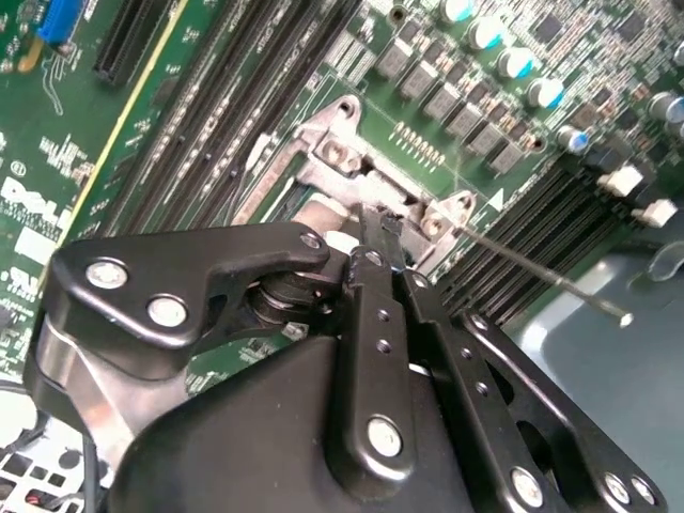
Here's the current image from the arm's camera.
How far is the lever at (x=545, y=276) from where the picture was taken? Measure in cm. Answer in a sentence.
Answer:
From the lens, the lever at (x=545, y=276) is about 12 centimeters away.
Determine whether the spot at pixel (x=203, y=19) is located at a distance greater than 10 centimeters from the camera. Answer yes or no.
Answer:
Yes.
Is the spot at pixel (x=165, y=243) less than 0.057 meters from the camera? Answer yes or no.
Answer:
No.
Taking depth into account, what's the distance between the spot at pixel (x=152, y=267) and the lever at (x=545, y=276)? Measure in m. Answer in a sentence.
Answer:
Going straight from the spot at pixel (x=152, y=267) to the lever at (x=545, y=276) covers 0.10 meters.
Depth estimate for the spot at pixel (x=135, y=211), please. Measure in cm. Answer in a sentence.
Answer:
In camera coordinates, the spot at pixel (x=135, y=211) has a depth of 16 centimeters.
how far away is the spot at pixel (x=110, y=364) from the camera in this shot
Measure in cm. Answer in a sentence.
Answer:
Relative to the camera, the spot at pixel (x=110, y=364) sits at a depth of 7 centimeters.
